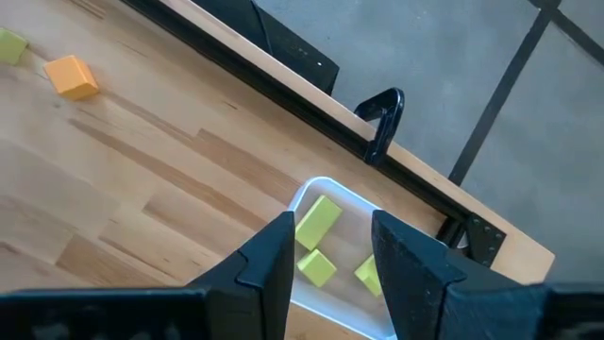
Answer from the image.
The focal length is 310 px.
Q: With the matte light-green brick near [13, 43] held fixed, is a leftward move what the gripper needs to line up with it?
A: Yes.
Q: Which lateral direction should the orange cube near [68, 71] be displaced in so that it is horizontally centred in the frame, the camera remaining stationary?
A: right
Q: If you use the light green block near [317, 221] as a reference, is the orange cube near [68, 71] on the left or the right in the photo?
A: left
Q: gripper close to the light green brick near [365, 272]: should it move right or left to line up?
A: right
Q: fingertips past the light green block near [317, 221] after moving the gripper 30 cm forward?
A: Yes.
